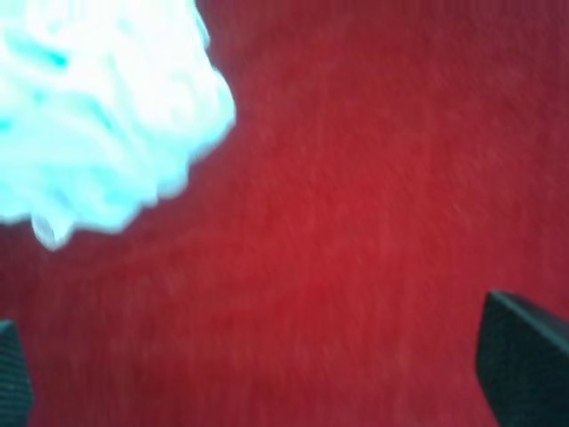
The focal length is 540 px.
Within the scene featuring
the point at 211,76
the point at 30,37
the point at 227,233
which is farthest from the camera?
the point at 227,233

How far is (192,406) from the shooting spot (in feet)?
1.04

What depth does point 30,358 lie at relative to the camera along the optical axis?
0.31m

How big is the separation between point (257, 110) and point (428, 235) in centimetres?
12.7

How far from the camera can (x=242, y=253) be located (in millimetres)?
321

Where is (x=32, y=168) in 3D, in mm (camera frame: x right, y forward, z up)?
(-104, 223, 23)

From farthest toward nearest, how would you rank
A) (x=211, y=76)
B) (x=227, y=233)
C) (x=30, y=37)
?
(x=227, y=233)
(x=211, y=76)
(x=30, y=37)

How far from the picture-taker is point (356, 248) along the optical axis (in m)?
0.33

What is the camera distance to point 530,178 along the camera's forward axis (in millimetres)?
333

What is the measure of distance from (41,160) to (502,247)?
256 millimetres

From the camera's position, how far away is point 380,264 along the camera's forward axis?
0.33 m

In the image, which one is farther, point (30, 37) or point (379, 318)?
point (379, 318)

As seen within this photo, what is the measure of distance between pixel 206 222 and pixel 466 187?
15.7 cm

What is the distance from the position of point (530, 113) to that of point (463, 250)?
0.303ft

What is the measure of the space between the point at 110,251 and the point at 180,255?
0.131 feet

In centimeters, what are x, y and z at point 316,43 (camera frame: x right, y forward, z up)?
(1.6, 32.5, 10.8)

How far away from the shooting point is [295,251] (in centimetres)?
32.3

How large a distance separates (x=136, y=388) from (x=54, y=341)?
0.175 ft

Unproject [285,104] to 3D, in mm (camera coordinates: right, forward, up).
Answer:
(-2, 324, 71)

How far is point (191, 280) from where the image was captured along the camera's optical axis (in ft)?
1.04

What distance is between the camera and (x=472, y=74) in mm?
331

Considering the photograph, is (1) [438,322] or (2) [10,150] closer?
(2) [10,150]

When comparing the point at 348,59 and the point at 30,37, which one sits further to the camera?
the point at 348,59
